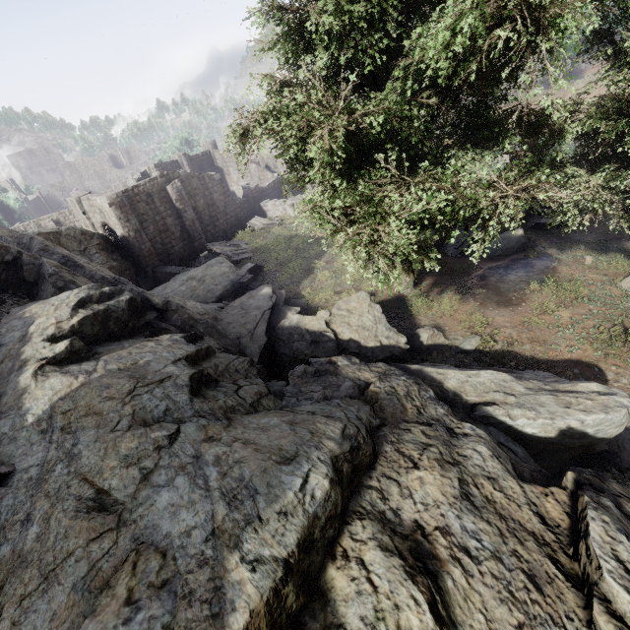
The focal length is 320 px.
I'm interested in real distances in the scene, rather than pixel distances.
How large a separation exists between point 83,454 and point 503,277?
52.1 feet

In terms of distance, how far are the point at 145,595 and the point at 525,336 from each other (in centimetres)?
1238

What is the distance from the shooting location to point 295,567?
2975 millimetres

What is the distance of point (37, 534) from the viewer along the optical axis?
347 centimetres

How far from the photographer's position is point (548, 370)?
9742mm

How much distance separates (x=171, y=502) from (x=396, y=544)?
2554 mm

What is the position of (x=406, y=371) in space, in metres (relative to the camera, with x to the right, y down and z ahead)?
(2.24, 1.39, 7.74)

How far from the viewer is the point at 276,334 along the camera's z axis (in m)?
13.1

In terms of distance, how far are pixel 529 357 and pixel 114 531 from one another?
1158 centimetres

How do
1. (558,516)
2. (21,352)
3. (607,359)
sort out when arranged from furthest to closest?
1. (607,359)
2. (21,352)
3. (558,516)

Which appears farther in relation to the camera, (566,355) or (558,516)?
(566,355)

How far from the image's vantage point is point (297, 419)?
4711 mm

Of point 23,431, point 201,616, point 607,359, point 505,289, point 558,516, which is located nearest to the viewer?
point 201,616

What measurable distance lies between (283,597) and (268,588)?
0.18 m

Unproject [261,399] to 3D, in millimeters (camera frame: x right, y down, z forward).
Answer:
(-1018, 1597, 5977)

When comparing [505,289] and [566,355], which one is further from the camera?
[505,289]

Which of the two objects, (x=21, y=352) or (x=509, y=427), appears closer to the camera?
(x=509, y=427)

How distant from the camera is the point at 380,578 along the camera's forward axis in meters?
3.19

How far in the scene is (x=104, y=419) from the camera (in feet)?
15.8

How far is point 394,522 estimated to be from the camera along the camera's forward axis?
3.90 m

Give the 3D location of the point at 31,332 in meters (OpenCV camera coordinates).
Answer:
(-6.96, 0.42, 7.72)

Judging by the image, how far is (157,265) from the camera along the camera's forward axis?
2620 centimetres

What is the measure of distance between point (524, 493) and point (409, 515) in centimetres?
182
